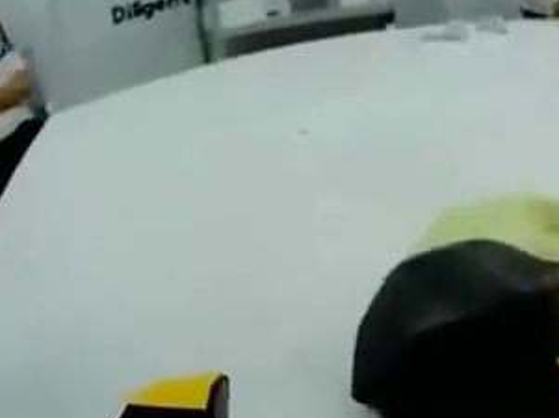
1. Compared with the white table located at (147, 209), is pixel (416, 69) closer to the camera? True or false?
False.
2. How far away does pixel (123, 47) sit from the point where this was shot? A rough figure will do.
Estimated at 228 cm.
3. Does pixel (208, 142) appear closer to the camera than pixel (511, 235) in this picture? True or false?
False.
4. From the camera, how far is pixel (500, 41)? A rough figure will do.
Roughly 88 cm.
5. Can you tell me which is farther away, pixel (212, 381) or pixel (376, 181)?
Looks like pixel (376, 181).
